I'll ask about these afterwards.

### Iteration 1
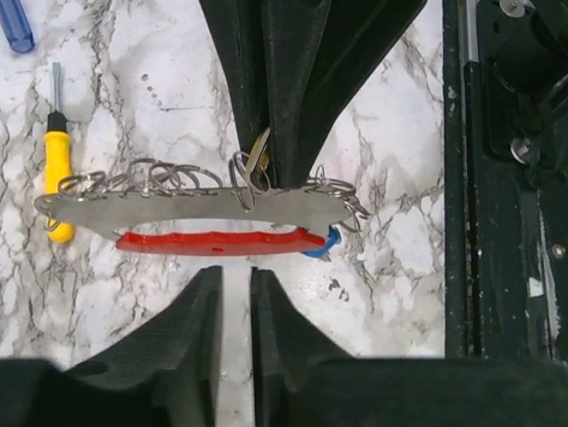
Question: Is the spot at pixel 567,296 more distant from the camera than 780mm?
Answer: no

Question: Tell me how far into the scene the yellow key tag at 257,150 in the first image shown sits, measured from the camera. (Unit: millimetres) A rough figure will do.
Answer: approx. 154mm

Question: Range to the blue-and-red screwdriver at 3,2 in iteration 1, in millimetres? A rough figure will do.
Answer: approx. 364mm


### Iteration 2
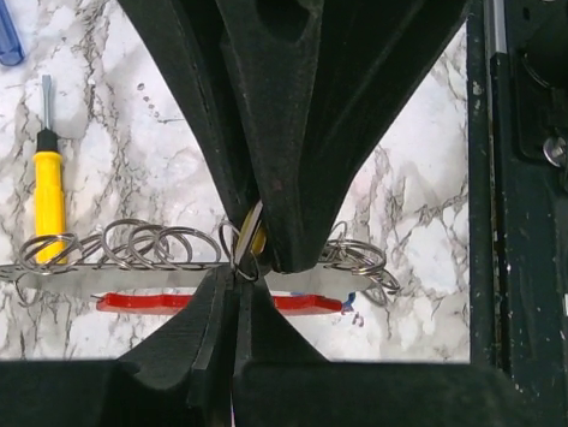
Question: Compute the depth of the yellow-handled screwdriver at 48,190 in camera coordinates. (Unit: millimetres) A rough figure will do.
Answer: approx. 307mm

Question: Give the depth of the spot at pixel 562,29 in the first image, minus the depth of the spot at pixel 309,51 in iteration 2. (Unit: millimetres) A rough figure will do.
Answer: 317mm

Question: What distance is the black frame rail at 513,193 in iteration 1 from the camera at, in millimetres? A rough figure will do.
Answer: approx. 438mm

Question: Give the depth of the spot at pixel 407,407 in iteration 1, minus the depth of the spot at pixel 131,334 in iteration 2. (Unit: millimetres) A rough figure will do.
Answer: -270mm

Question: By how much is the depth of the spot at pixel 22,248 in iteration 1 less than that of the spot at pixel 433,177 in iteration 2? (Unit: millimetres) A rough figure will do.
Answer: 71mm

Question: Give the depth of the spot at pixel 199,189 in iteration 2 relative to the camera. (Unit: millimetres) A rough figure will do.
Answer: approx. 345mm

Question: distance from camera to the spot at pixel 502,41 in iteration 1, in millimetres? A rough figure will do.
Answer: approx. 502mm

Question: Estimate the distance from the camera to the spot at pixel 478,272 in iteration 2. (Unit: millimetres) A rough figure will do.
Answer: approx. 371mm

